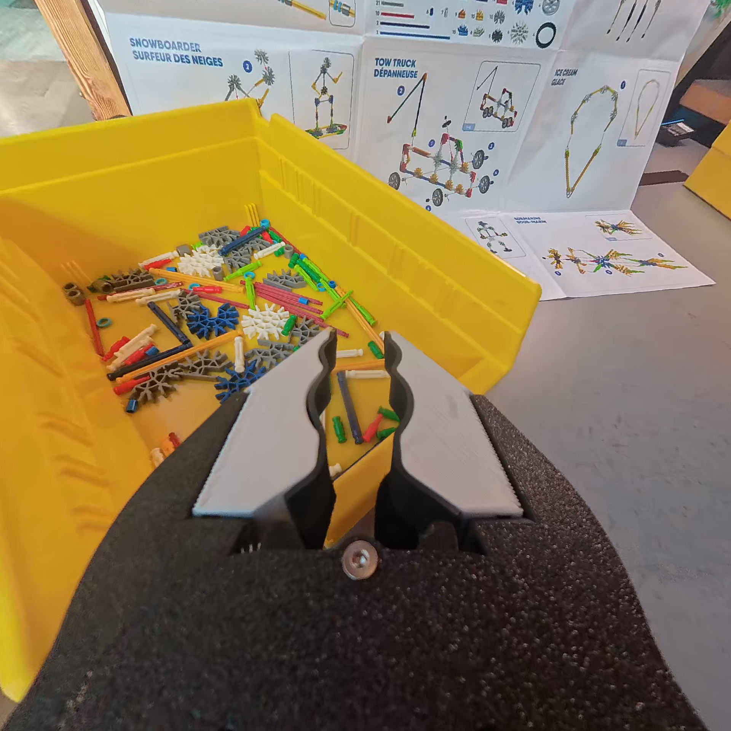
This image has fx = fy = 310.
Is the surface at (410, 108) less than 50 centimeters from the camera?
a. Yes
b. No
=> a. Yes
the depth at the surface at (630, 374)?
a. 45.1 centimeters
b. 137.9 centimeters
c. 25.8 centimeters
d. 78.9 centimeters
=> c. 25.8 centimeters
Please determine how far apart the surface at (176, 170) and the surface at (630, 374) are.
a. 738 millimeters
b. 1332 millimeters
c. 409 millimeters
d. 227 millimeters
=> c. 409 millimeters
